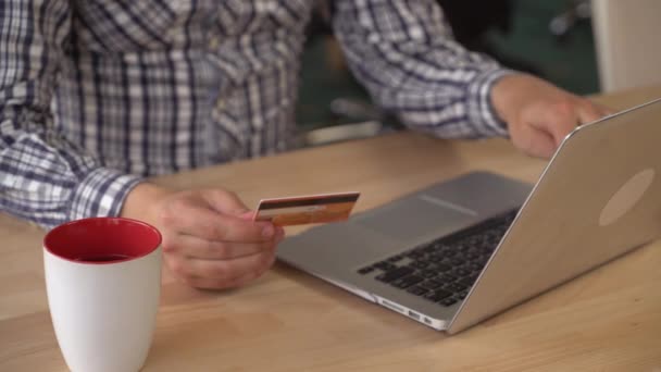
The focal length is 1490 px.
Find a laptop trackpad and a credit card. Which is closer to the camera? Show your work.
Laptop trackpad: at (416, 218), depth ≈ 156.8 cm
Credit card: at (307, 209), depth ≈ 133.1 cm
Compare the depths: 133.1 < 156.8
Answer: credit card
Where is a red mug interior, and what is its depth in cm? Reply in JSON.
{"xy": [102, 240], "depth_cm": 128.8}
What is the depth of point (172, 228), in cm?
139.0
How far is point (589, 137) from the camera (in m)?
1.234
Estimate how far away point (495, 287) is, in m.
1.303
